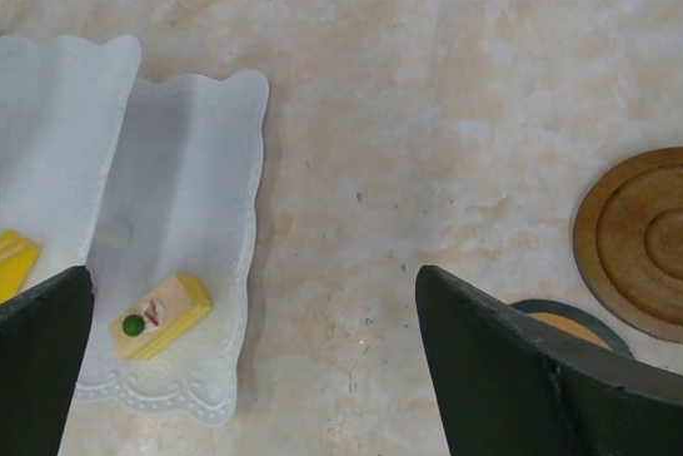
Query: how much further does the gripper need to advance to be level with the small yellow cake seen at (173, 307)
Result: 3.8 in
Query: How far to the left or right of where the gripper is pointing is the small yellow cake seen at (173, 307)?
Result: 2.3 in to the left
